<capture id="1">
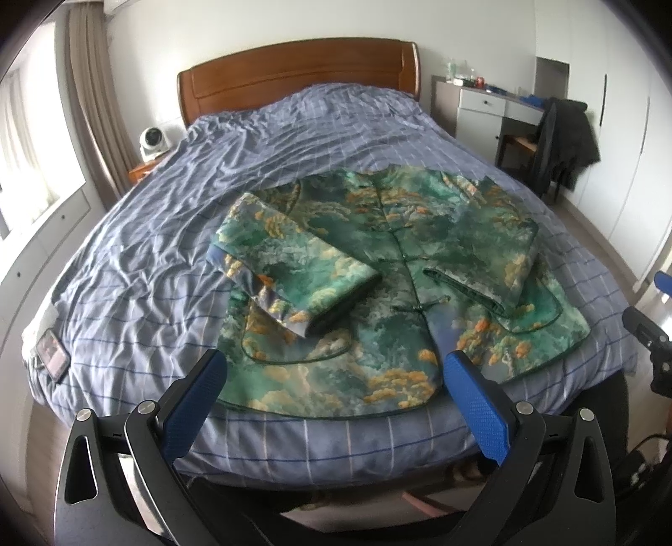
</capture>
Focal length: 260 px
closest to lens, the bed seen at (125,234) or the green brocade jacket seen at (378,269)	The green brocade jacket.
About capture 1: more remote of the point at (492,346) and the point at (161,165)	The point at (161,165).
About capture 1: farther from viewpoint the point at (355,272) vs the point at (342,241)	The point at (342,241).
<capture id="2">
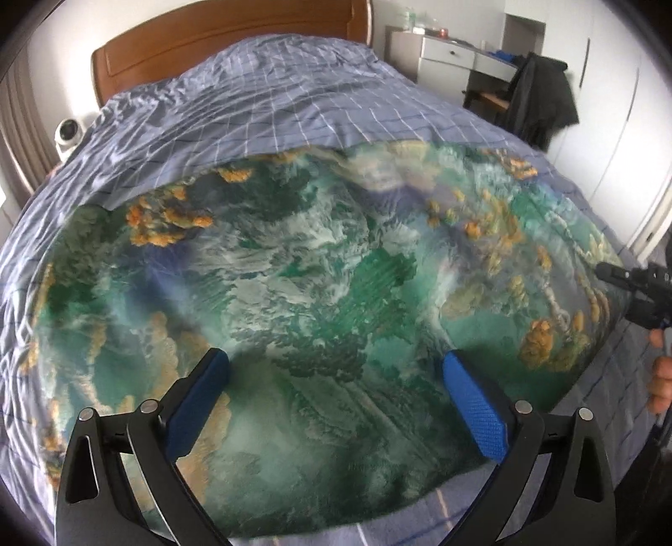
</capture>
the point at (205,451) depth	7.6 cm.
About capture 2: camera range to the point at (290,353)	10.0 cm.
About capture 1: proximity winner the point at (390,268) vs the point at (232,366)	The point at (232,366).
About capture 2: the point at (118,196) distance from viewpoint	28.5 cm.
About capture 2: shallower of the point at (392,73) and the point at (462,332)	The point at (462,332).
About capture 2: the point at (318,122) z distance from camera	41.1 cm.
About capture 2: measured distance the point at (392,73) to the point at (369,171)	103.1 cm.
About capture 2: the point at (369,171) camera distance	18.7 cm.
